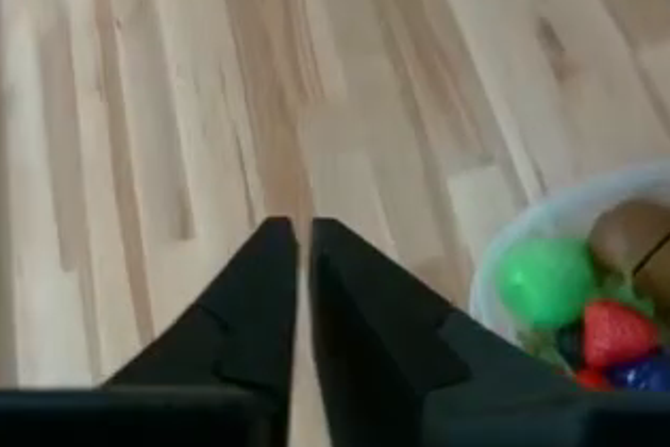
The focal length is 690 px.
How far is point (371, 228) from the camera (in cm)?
45.0
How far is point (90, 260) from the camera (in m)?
0.518
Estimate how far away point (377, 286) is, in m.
0.081
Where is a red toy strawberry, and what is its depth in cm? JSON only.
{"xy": [620, 330], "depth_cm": 33.6}
